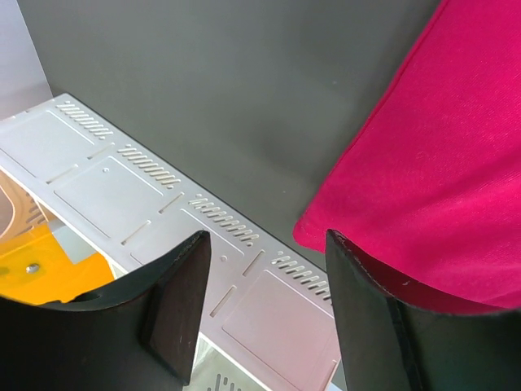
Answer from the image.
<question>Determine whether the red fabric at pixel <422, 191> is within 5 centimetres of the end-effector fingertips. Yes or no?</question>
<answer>No</answer>
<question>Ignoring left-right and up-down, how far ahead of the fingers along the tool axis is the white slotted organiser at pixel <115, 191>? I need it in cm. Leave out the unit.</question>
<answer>7.9</answer>
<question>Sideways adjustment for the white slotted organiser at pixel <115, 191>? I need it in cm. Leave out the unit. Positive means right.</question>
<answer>-11.8</answer>
